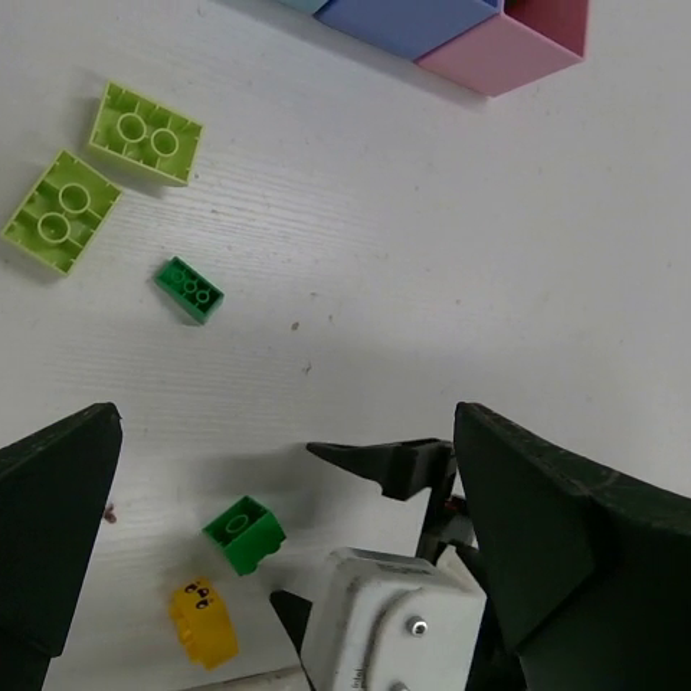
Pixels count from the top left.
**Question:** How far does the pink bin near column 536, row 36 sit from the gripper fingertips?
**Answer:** 11.3 inches.

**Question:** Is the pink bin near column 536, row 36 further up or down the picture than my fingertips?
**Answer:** Up.

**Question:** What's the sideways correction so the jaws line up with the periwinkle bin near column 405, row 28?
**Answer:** 2.5 inches to the right.

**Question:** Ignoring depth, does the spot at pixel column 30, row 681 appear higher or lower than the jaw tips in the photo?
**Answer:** Lower.

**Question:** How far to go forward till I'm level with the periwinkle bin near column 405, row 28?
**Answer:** 10.4 inches.

